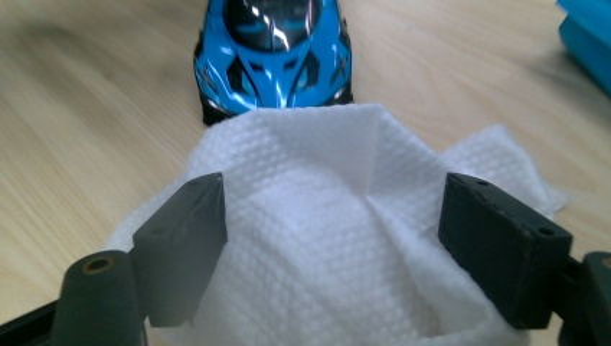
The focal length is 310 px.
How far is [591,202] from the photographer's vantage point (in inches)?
4.57

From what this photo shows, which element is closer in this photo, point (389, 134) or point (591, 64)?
point (389, 134)

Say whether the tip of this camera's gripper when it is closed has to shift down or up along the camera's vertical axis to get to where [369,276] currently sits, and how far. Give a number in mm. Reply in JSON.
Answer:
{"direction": "down", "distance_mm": 21}

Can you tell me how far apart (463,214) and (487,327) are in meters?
0.03

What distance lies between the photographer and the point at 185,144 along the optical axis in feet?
0.45

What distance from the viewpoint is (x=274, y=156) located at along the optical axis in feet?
0.32

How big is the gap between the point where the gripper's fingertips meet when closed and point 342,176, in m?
0.02

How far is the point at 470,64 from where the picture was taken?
0.16 m

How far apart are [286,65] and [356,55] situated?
0.170 ft

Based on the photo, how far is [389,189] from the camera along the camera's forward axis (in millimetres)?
96

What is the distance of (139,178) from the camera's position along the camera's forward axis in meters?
0.13

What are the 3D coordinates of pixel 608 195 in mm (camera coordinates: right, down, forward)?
(114, 9, 117)

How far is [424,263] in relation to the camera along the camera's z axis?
0.266 ft

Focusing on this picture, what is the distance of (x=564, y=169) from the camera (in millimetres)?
123

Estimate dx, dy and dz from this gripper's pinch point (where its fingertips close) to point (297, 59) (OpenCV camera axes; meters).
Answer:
(-0.012, -0.053, 0.016)

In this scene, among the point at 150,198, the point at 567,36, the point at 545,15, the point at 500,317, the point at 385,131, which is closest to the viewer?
the point at 500,317

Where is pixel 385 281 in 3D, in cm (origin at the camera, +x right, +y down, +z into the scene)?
(2.1, 2.9, 8.4)

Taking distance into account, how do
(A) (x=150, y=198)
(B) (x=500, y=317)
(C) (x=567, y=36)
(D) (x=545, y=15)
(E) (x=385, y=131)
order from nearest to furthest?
(B) (x=500, y=317) < (E) (x=385, y=131) < (A) (x=150, y=198) < (C) (x=567, y=36) < (D) (x=545, y=15)

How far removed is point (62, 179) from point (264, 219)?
3.80 inches

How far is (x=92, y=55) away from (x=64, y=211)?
0.309 feet

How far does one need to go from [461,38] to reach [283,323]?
0.17 meters

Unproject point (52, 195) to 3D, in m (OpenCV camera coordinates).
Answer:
(-0.102, 0.009, 0.125)

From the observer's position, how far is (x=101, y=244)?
0.11m

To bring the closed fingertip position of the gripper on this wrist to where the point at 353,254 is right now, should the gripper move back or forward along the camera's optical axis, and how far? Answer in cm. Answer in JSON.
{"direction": "back", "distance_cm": 2.5}

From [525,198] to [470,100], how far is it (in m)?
0.06

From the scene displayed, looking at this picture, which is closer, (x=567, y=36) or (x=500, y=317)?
(x=500, y=317)
